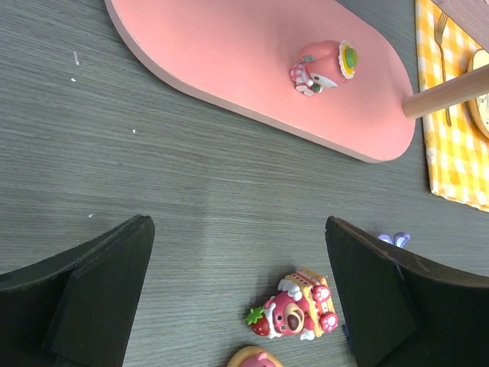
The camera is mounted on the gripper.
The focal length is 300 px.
**Question:** Estimate how far from the lens the wooden post at <469, 86> is.
**Answer:** The wooden post at <469, 86> sits about 32.9 cm away.

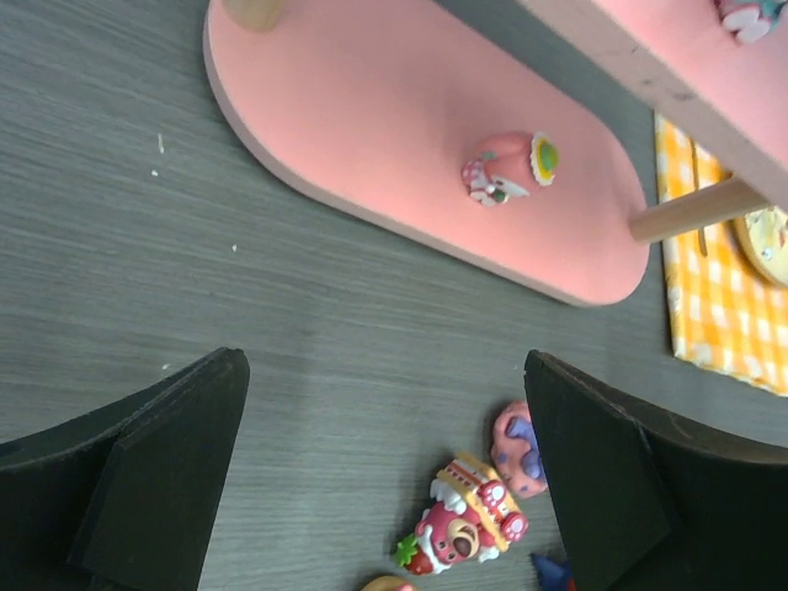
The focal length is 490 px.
**Question:** Estimate how far from the lens the round pink bear at <515, 448> is.
**Answer:** The round pink bear at <515, 448> sits about 31.9 cm away.

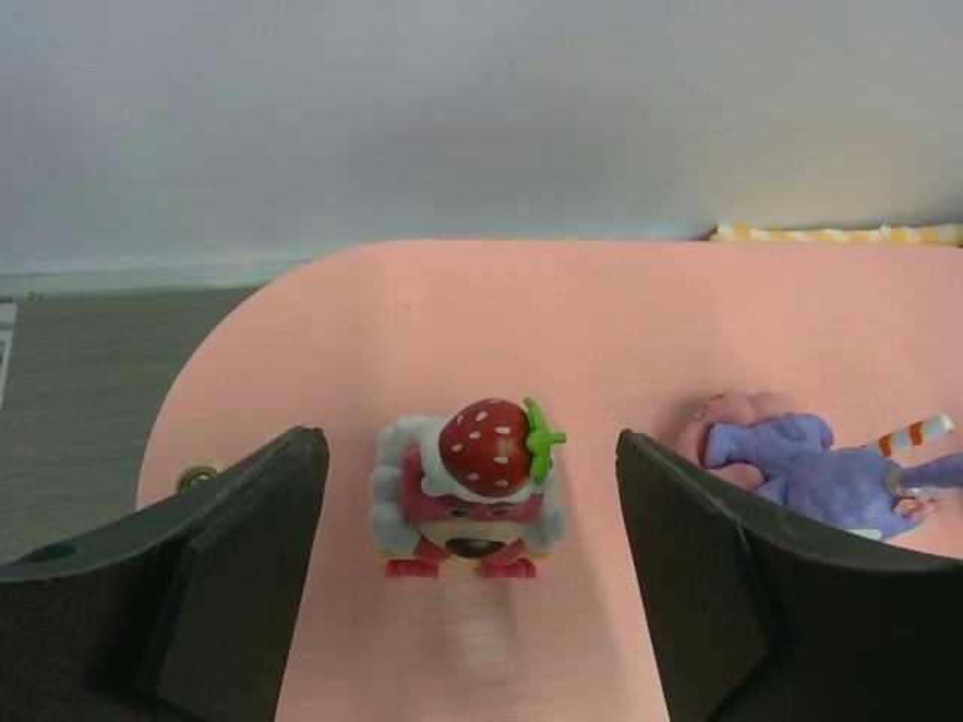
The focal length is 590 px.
**Question:** Estimate how far from the lens the pink strawberry-hugging bear figurine at <462, 485> is.
**Answer:** The pink strawberry-hugging bear figurine at <462, 485> sits about 12.9 cm away.

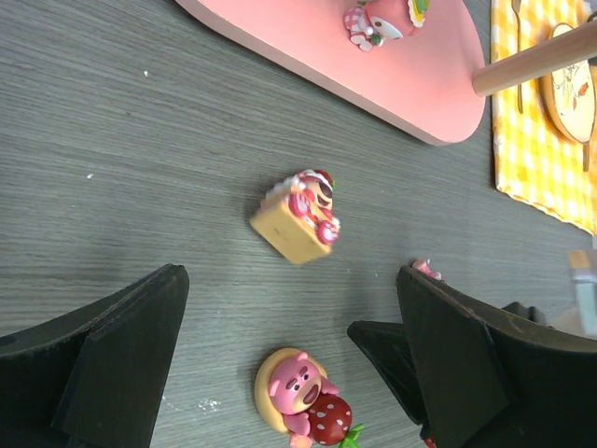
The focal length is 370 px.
**Question:** Estimate how far from the lens the round pink bear at <297, 383> is.
**Answer:** The round pink bear at <297, 383> sits about 23.3 cm away.

